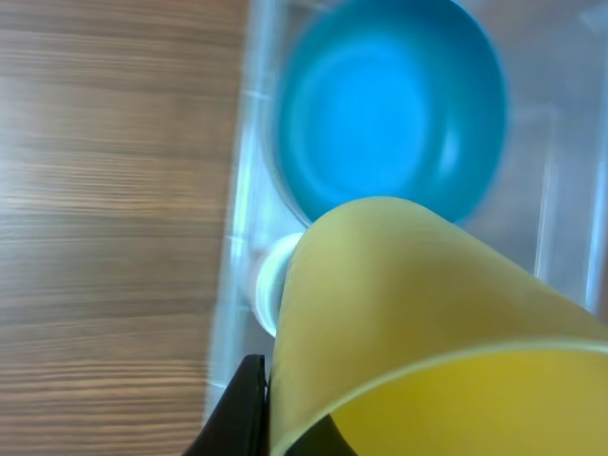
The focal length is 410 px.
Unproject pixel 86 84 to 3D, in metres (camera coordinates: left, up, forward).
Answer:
(0.174, 0.115, 0.316)

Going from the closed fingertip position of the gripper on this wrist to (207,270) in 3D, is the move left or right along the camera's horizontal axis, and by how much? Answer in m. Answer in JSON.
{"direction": "left", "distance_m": 0.076}

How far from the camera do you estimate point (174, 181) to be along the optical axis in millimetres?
339

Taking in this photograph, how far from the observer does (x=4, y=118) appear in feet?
0.97

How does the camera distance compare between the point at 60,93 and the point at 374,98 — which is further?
the point at 374,98

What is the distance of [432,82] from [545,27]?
0.651 ft

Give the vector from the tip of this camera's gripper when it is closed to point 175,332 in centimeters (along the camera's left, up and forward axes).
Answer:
(10.1, -5.4, 24.6)

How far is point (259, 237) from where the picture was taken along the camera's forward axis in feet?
1.19

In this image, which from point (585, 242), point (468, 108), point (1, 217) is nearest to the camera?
point (1, 217)

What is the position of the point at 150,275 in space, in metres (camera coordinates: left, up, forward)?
(0.128, -0.039, 0.334)

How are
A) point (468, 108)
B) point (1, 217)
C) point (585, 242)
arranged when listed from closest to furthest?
1. point (1, 217)
2. point (468, 108)
3. point (585, 242)

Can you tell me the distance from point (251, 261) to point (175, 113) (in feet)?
0.46

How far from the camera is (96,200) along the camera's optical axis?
32.0cm

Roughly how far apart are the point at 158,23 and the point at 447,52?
24.2cm

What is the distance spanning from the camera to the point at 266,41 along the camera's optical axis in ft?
1.18

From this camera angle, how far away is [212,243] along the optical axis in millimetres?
350

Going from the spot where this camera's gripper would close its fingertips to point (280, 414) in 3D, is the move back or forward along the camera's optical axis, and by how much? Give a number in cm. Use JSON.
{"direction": "back", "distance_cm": 2.9}

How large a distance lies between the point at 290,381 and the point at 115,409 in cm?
31.5

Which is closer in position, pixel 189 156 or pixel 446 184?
pixel 189 156

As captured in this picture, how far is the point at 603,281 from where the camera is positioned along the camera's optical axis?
1.641ft

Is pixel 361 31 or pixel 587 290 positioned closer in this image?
pixel 361 31

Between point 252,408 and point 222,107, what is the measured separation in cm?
32.0

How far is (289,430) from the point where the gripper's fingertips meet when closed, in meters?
0.03

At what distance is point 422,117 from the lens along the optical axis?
388mm

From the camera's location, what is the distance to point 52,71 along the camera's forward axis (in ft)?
1.01

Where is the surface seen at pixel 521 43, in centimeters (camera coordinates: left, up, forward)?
(-23.3, 19.9, 45.6)

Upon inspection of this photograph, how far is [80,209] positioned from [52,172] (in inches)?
1.38
